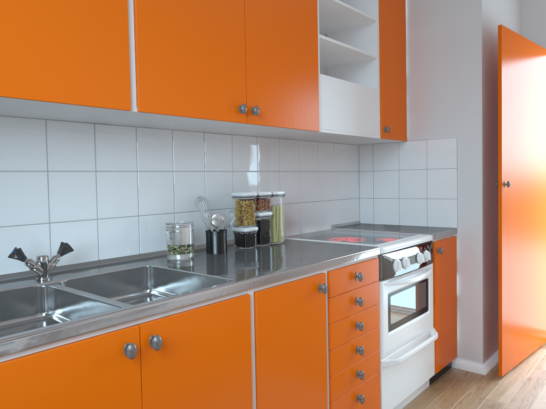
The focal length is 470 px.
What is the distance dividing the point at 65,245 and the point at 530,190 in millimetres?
2793

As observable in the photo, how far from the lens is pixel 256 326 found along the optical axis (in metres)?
1.54

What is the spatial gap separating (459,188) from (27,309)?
2415mm

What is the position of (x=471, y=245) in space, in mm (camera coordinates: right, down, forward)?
(1271, 276, 2830)

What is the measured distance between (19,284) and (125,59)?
0.79m

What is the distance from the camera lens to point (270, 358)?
1.58 metres

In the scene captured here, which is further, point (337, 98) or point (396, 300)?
point (337, 98)

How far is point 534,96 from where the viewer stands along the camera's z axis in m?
3.05

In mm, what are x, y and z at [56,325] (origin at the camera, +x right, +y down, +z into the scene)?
(-452, 281, 1054)

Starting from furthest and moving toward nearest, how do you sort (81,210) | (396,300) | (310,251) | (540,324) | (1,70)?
(540,324), (396,300), (310,251), (81,210), (1,70)

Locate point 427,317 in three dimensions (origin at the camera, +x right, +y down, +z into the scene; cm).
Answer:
(92, 64, 256)

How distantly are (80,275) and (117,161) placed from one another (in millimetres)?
495

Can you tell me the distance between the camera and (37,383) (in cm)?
101

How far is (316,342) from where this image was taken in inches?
70.2

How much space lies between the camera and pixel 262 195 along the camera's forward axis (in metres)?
2.23

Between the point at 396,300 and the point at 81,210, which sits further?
the point at 396,300

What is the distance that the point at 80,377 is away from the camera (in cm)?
108

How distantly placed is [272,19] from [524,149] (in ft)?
6.19

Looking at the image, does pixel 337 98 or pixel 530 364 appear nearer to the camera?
pixel 337 98

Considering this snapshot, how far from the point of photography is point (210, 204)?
2.27 meters

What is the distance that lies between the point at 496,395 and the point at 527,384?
0.27 meters

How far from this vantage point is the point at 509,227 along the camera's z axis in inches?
109

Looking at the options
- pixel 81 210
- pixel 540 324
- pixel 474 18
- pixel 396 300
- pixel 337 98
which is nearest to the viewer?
pixel 81 210
